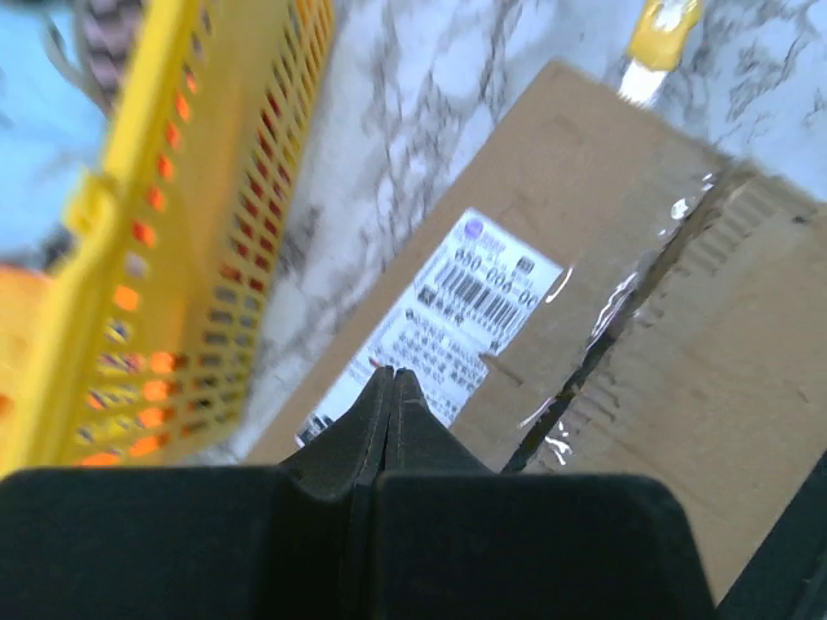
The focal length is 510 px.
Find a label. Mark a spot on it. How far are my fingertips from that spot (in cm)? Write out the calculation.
Where the fingertips would meet: at (395, 380), depth ≈ 14.9 cm
Label: at (451, 322), depth ≈ 21.9 cm
Ahead = object depth - fingertip depth = 21.9 - 14.9 = 7.0 cm
Right of the fingertips ≈ 2.1 cm
Down from the fingertips ≈ -1.6 cm
Distance = √(ahead² + right² + down²) = √(7.0² + 2.1² + (-1.6)²) = 7.5 cm
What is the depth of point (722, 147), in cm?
40.4
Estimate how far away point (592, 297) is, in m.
0.213
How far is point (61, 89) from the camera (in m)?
0.304
